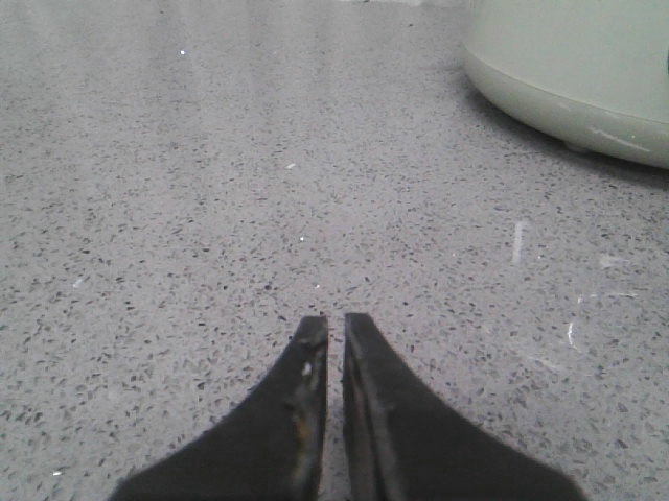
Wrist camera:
**Question:** What's the camera depth reading for the point at <592, 456> in m?
**Answer:** 0.144 metres

**Question:** depth from camera for the point at <409, 309>
Use m.
**Answer:** 0.188 metres

**Question:** Find the depth of the point at <546, 460>. Use m.
**Answer:** 0.143 metres

**Question:** the point at <576, 352> or the point at <182, 87> nearer to camera
**Answer:** The point at <576, 352>

**Question:** what depth is the point at <138, 338> at
Use m.
**Answer:** 0.171 metres

**Question:** Guess how far the point at <228, 315> is from the lens. Use m.
**Answer:** 0.181 metres

